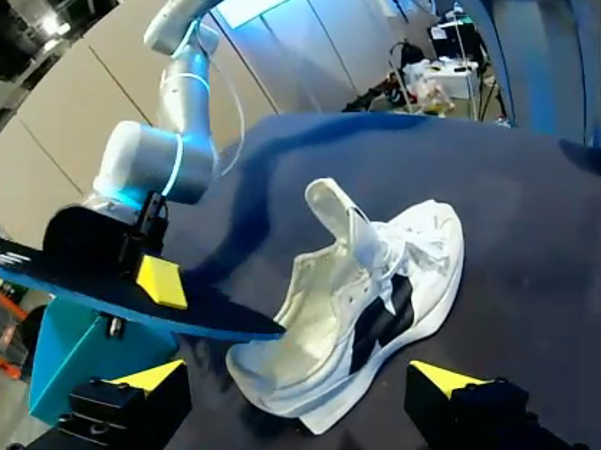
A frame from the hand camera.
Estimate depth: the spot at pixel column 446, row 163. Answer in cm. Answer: About 44.3 cm from the camera.
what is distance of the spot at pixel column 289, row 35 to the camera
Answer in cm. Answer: It's 211.1 cm away.
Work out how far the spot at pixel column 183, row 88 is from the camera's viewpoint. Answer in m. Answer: Depth: 0.437 m.
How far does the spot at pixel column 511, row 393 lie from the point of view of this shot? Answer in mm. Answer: Around 60 mm.
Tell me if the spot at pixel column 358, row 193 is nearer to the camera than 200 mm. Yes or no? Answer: no
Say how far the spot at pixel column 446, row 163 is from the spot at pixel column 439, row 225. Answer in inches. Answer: Estimated: 7.8 in.
